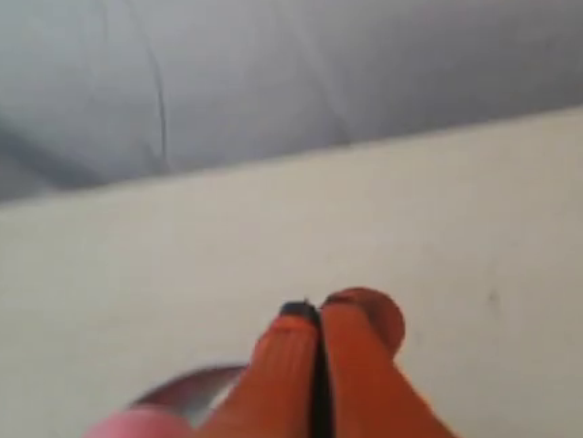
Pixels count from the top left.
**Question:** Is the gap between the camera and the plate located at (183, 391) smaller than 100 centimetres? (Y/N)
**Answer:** Y.

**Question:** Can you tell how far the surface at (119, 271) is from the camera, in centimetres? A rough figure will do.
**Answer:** 62 centimetres from the camera.

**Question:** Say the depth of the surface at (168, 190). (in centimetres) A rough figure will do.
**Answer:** Approximately 67 centimetres.

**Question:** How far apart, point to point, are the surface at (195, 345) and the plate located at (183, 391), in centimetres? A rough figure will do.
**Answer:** Estimated: 4 centimetres.

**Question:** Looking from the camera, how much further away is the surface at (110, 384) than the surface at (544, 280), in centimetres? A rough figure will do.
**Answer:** Depth difference is 9 centimetres.

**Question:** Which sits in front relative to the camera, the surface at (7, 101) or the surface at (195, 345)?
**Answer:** It's the surface at (195, 345).

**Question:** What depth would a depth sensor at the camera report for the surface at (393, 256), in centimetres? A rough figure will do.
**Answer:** 51 centimetres.

